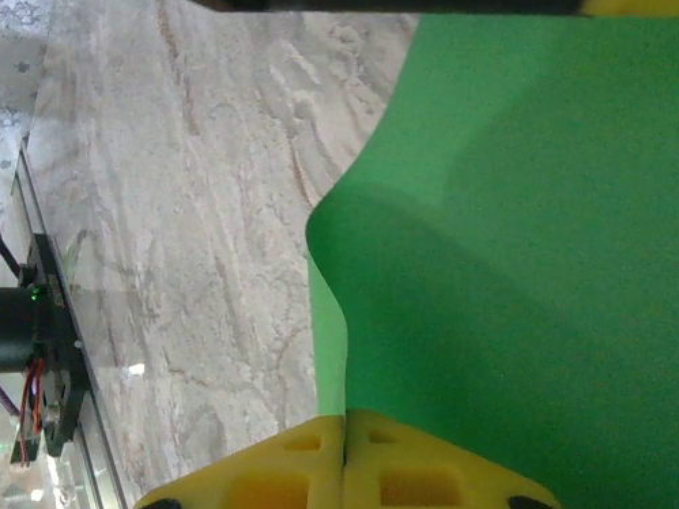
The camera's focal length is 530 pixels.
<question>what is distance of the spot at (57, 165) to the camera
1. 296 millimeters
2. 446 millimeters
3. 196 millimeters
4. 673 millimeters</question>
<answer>2</answer>
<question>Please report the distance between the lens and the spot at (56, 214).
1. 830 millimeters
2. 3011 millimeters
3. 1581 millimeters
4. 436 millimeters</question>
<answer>4</answer>
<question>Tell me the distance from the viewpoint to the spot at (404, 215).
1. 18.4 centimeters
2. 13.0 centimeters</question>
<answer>2</answer>
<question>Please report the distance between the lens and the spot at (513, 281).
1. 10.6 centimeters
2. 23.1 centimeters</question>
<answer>1</answer>
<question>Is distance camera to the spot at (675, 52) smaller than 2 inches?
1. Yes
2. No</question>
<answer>2</answer>
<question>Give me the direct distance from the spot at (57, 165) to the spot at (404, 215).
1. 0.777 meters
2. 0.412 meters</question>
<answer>2</answer>
